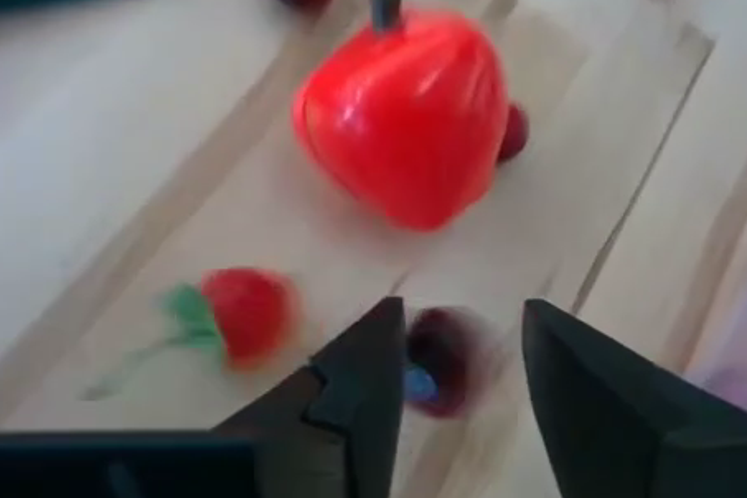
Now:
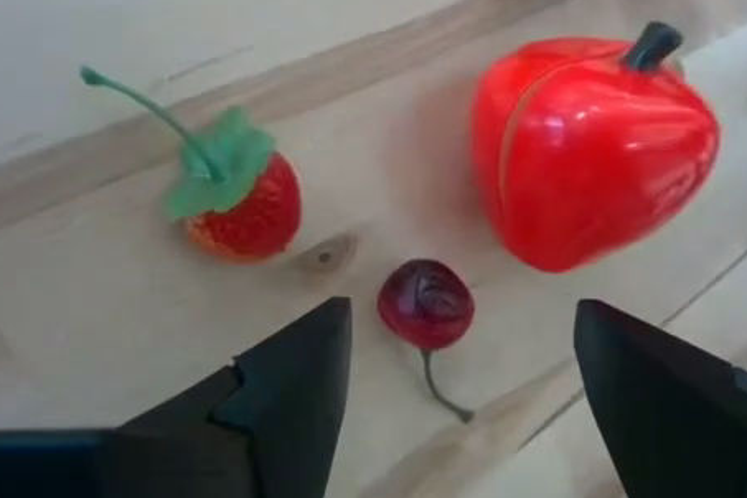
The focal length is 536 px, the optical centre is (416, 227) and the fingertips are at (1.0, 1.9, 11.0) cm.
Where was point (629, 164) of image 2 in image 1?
[427, 102]
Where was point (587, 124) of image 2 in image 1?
[367, 98]
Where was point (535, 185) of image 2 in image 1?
[377, 168]
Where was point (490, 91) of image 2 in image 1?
[303, 121]
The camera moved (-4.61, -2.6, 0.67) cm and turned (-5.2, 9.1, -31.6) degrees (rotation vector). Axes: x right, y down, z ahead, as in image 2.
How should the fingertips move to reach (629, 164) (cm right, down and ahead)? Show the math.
Same point in image 1: (427, 102)
Lens distortion: small
Corrected for the turn = (427, 102) rotated by (5.2, -9.1, 31.6) degrees = (424, 54)
Shift in x = 424 - 629 = -205 px
Pixels from centre = 424 - 416 = 8 px
Depth = (focal length * move right - pixels from centre * move ahead) / shift = (536 * (-4.61) - 8 * 0.67) / (-205) = (-2470.96 - 5.36) / (-205) = -2476.32 / (-205) = 12.1 cm
Right of the camera = (x - centre x) * depth / focal length = (629 - 416) * 12.1 / 536 = 4.8 cm
Down from the camera = (y - centre y) * depth / focal length = (164 - 227) * 12.1 / 536 = -1.4 cm
Offset = (right, down, depth) - fingertips = (4.8, -1.4, 12.1) - (1.0, 1.9, 11.0) = (3.8, -3.3, 1.1) cm
Between the fingers? no
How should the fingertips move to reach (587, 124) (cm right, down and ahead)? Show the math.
Same point in image 1: (367, 98)
Lens distortion: small
Corrected for the turn = (367, 98) rotated by (5.2, -9.1, 31.6) degrees = (374, 15)
Shift in x = 374 - 587 = -213 px
Pixels from centre = 374 - 416 = -42 px
Depth = (focal length * move right - pixels from centre * move ahead) / shift = (536 * (-4.61) - (-42) * 0.67) / (-213) = (-2470.96 - (-28.14)) / (-213) = -2442.82 / (-213) = 11.5 cm
Right of the camera = (x - centre x) * depth / focal length = (587 - 416) * 11.5 / 536 = 3.7 cm
Down from the camera = (y - centre y) * depth / focal length = (124 - 227) * 11.5 / 536 = -2.2 cm
Offset = (right, down, depth) - fingertips = (3.7, -2.2, 11.5) - (1.0, 1.9, 11.0) = (2.7, -4.1, 0.5) cm
Between the fingers? no
